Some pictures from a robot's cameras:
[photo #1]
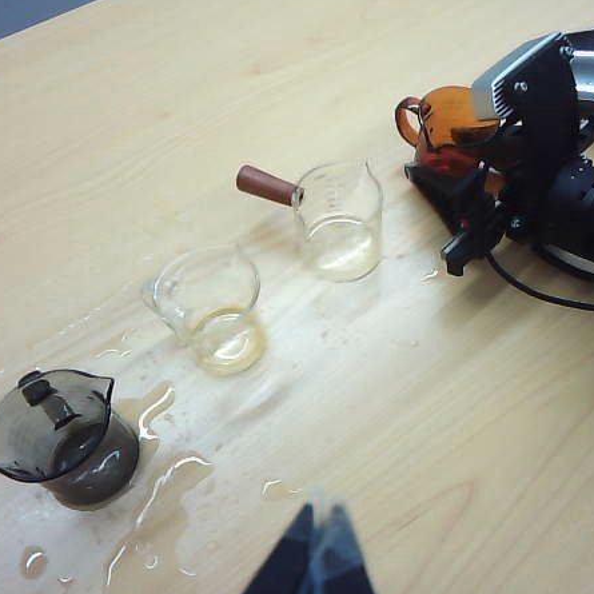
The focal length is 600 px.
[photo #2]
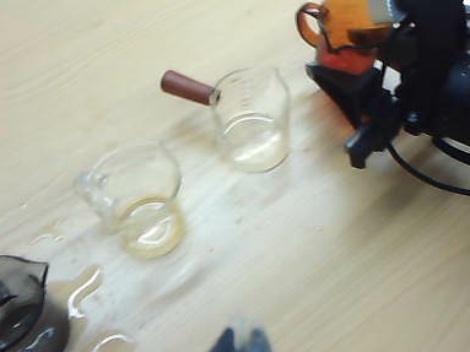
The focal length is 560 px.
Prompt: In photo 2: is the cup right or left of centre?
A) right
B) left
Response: B

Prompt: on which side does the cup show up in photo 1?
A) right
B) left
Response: B

